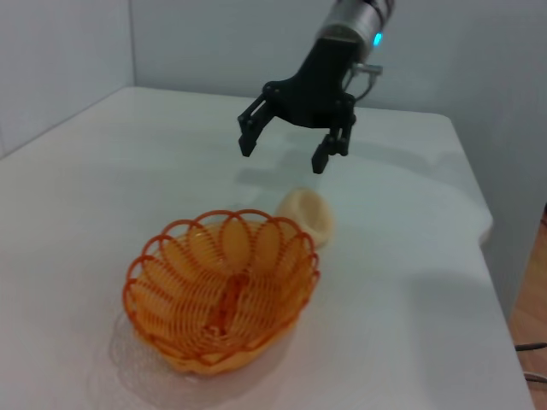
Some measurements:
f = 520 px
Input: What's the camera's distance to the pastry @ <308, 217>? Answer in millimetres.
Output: ~501 mm
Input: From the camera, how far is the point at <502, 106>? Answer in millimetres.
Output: ~901 mm
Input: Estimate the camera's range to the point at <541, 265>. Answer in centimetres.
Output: ~156.3 cm
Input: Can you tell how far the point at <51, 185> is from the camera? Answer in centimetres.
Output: ~59.1 cm
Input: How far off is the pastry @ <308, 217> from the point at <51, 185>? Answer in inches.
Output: ~11.8 in
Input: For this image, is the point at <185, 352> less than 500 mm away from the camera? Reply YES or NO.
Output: YES
